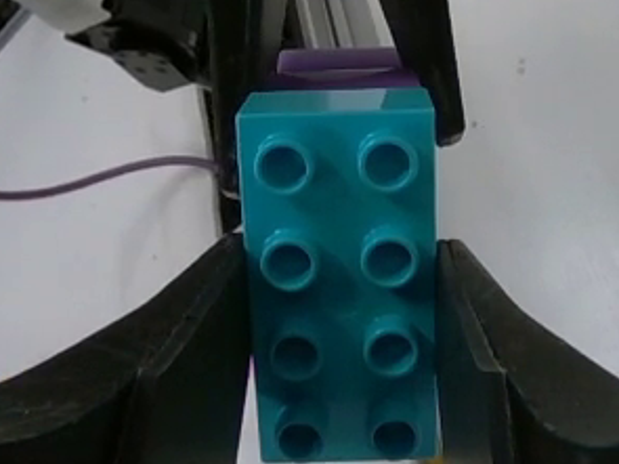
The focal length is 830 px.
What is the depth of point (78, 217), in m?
0.73
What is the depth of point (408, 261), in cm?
13.4
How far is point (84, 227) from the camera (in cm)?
71.2
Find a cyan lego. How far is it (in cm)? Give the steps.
Position in the image: (332, 162)
Edges: (334, 92), (345, 459)
Apparent size = sqrt((345 - 334)**2 + (459 - 92)**2) = 367 px
True size ~ 6.3 cm
Depth = focal length * true size / apparent size = 830 * 6.3 / 367 = 14.2 cm
